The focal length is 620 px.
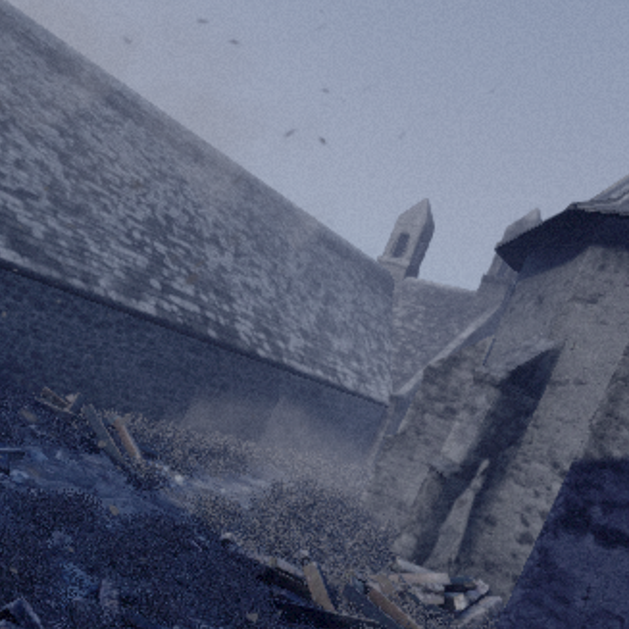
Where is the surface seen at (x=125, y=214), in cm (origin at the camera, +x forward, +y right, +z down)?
(1582, -489, -248)

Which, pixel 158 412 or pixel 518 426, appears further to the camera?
pixel 158 412

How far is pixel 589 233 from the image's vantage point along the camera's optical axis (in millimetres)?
12228

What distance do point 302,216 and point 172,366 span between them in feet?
43.6

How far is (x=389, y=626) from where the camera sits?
7.38 m

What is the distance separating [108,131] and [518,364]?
12.9m

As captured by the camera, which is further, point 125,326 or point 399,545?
point 125,326

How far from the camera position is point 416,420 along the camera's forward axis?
14.7 meters

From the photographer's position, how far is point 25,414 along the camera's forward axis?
11.0 meters

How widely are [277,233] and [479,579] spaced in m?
15.7

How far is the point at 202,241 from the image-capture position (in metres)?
18.4

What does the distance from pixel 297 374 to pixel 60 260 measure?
8.36 metres

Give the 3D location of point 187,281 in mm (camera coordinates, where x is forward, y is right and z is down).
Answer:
(16314, -3431, -799)

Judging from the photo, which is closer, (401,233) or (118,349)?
(118,349)

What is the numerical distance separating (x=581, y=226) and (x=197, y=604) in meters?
10.0

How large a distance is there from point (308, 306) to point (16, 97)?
11080mm

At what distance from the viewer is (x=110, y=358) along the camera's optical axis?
45.1ft

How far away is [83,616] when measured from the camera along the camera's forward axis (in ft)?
15.5

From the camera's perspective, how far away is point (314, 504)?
12.3 metres

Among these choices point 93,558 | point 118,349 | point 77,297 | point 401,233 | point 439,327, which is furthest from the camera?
point 401,233

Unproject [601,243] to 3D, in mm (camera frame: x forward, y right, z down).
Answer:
(11866, 4910, -1120)

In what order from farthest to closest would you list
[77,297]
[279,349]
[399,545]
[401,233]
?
[401,233] > [279,349] > [77,297] > [399,545]

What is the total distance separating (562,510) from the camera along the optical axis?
682 cm
